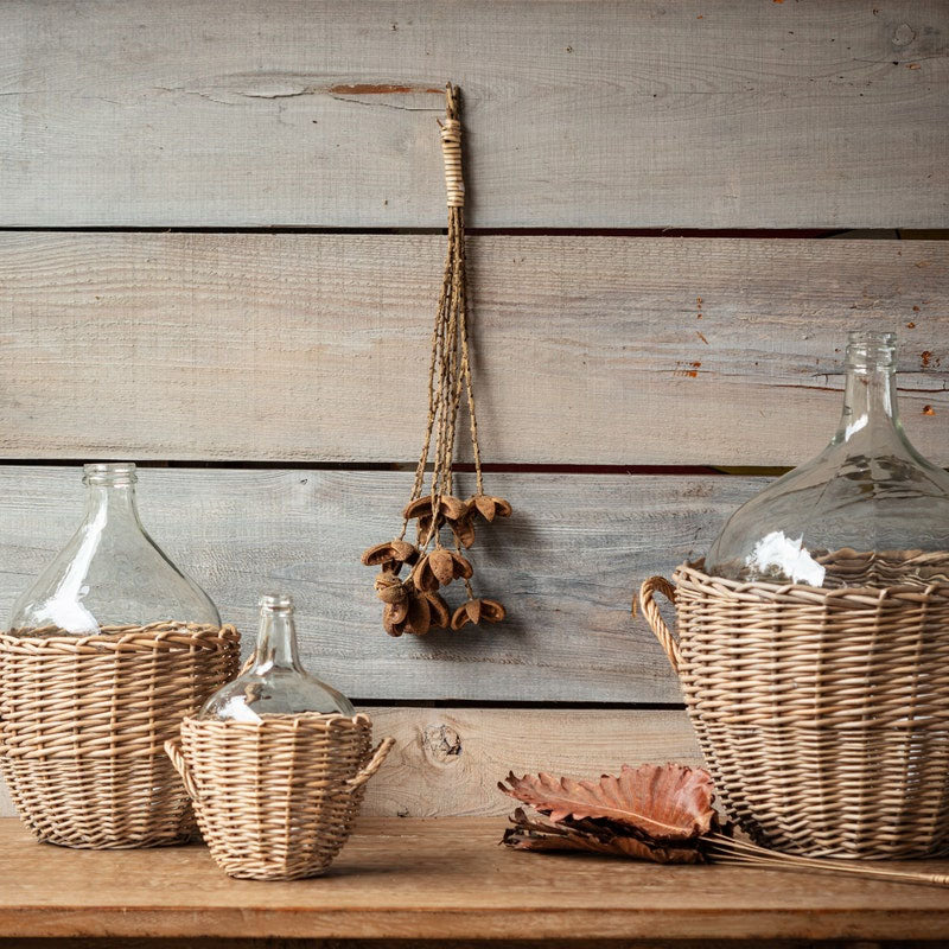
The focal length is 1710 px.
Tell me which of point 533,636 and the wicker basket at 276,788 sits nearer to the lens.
The wicker basket at 276,788.

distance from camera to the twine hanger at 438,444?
175cm.

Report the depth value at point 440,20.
178cm.

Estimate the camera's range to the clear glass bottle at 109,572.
162cm.

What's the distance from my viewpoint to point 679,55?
177cm.

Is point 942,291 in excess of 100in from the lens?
No.

